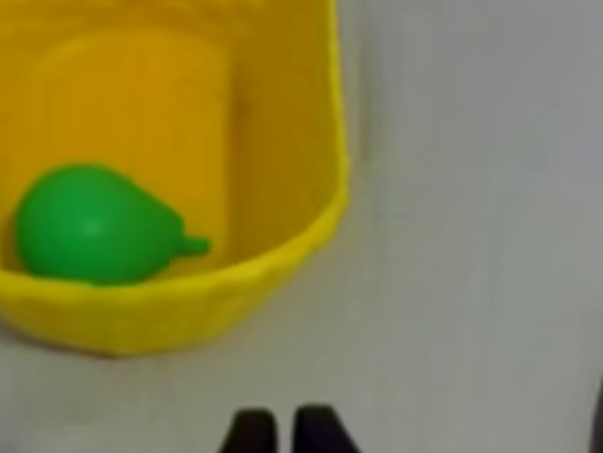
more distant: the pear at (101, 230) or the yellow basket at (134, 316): the pear
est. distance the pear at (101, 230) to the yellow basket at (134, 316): 78 mm
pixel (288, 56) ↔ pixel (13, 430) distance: 234 mm
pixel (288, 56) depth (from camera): 411 mm
